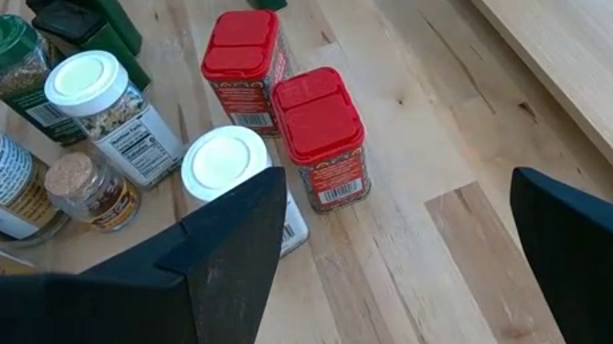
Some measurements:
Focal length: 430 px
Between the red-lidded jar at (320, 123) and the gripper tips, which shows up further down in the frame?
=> In the frame, the gripper tips appear further down.
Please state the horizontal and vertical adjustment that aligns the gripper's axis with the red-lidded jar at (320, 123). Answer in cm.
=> You'd move 3.5 cm left and 4.2 cm down.
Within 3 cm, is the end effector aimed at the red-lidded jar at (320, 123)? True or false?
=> False.
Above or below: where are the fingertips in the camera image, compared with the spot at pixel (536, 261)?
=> The fingertips appear above the spot at pixel (536, 261) in the camera image.
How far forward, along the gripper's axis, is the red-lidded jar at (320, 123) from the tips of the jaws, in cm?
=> 14.6 cm ahead.
